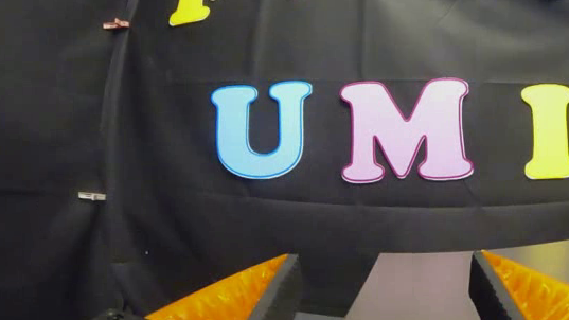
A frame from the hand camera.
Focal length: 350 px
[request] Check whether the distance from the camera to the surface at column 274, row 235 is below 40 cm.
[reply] No
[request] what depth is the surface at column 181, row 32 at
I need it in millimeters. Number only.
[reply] 1155
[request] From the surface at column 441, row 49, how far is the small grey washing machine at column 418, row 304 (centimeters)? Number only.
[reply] 78
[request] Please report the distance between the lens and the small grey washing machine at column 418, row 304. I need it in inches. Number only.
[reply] 14
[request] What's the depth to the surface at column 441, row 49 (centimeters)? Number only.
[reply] 83
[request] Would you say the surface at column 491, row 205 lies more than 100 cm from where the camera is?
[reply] No
